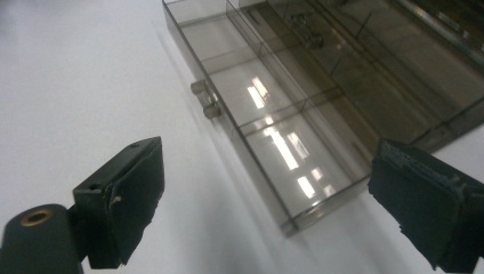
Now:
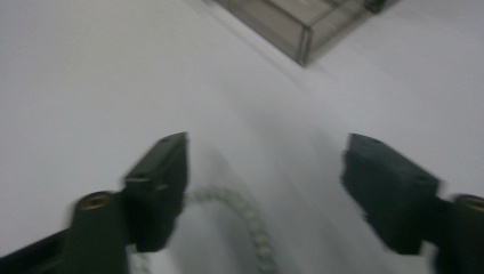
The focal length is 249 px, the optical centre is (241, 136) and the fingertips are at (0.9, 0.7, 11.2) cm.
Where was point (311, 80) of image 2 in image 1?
[288, 257]
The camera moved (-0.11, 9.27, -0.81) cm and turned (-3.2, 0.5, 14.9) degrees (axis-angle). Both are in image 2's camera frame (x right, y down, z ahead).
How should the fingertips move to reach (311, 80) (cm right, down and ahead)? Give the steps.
Match in image 1: (288, 257)
Lens distortion: small
Corrected for the turn = (288, 257) rotated by (3.2, -0.5, -14.9) degrees = (312, 225)
Shift in y = 225 − 80 = 145 px
Pixels from centre = 225 − 136 = 89 px
Depth = (focal length × move down − pixels from centre × move ahead) / shift = (249 × 9.27 − 89 × (-0.81)) / 145 = (2308.23 − (-72.09)) / 145 = 2380.32 / 145 = 16.4 cm
Right of the camera = (x − centre x) × depth / focal length = (311 − 241) × 16.4 / 249 = 4.6 cm
Down from the camera = (y − centre y) × depth / focal length = (80 − 136) × 16.4 / 249 = -3.7 cm
Offset = (right, down, depth) − fingertips = (4.6, -3.7, 16.4) − (0.9, 0.7, 11.2) = (3.7, -4.4, 5.2) cm
Between the fingers? no
